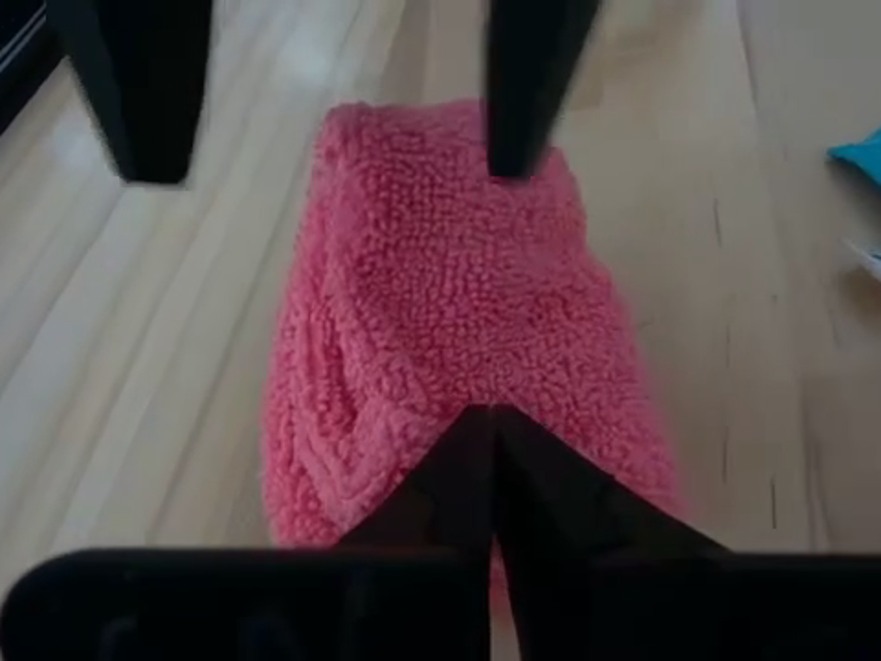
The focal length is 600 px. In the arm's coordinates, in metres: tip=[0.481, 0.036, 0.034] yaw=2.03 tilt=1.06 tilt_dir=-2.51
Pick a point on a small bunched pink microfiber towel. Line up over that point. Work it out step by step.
Small bunched pink microfiber towel: at (443, 349)
Spot straight below the gripper: (537, 513)
Error right in the picture ≈ -0.009 m
Error up in the picture ≈ 0.018 m
Picture right, in the arm's axes = (cos(yaw), sin(yaw)) = (cos(2.03), sin(2.03)) = (-0.443, 0.896)
Picture up, in the arm's axes = (-sin(yaw), cos(yaw)) = (-0.896, -0.443)
Move = error right × picture right + error up × picture up = -0.009 × (-0.443, 0.896) + 0.018 × (-0.896, -0.443) = (-0.012, -0.016) m
New position = tip + move = (0.481, 0.036) + (-0.012, -0.016) = (0.469, 0.020) m
Length of the move = √((-0.012)² + (-0.016)²) = 0.02000 m
Lined up before the move (within 0.02 m)? 0.02000 ≥ 0.02, so no
